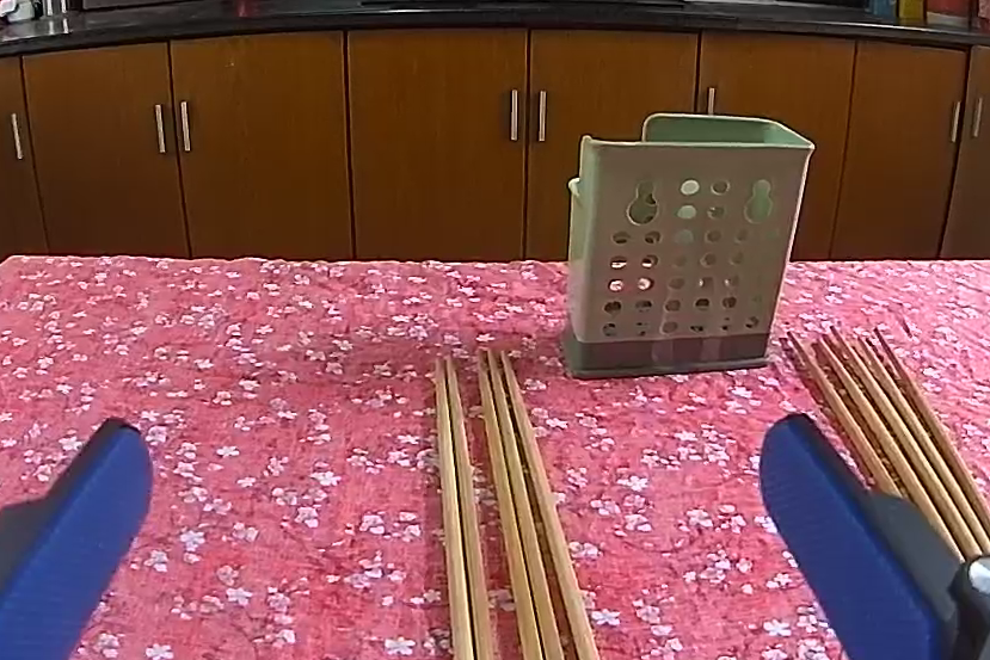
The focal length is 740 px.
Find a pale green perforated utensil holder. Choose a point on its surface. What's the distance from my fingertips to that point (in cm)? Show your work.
Where the fingertips would meet: at (460, 415), depth ≈ 13.1 cm
Pale green perforated utensil holder: at (677, 250), depth ≈ 39.2 cm
Forward = object depth − fingertip depth = 39.2 − 13.1 = 26.1 cm
Right of the fingertips ≈ 11.9 cm
Down from the fingertips ≈ -2.0 cm
Straight-line distance = √(forward² + right² + down²) = √(26.1² + 11.9² + (-2.0)²) = 28.8 cm
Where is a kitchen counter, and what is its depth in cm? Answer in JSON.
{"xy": [342, 13], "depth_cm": 143.4}
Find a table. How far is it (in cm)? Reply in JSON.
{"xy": [225, 352], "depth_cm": 43.7}
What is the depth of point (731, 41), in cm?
149.9
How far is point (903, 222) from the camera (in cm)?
167.4
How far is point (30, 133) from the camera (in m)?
1.46
